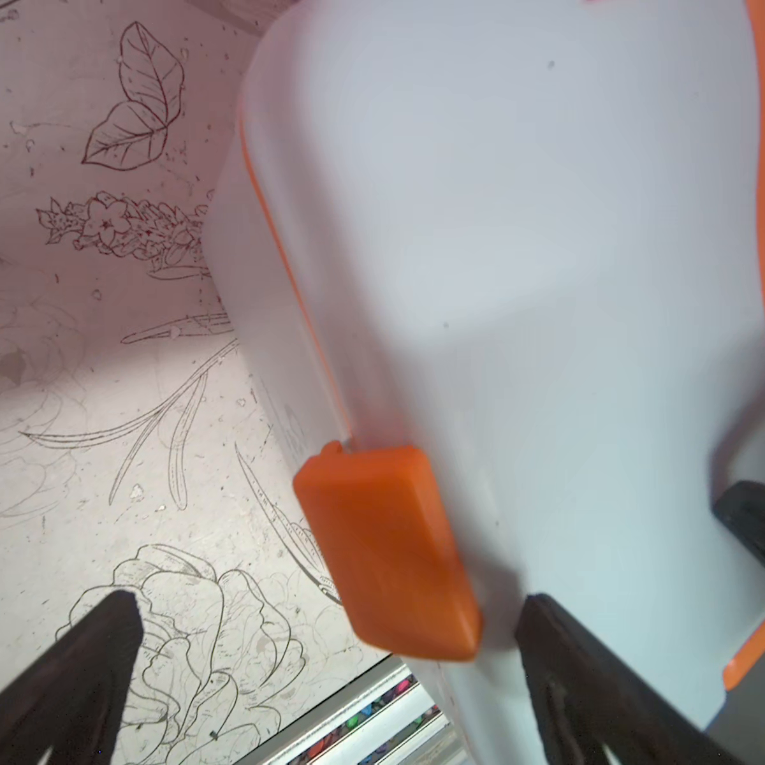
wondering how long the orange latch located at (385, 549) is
~1.9 inches.
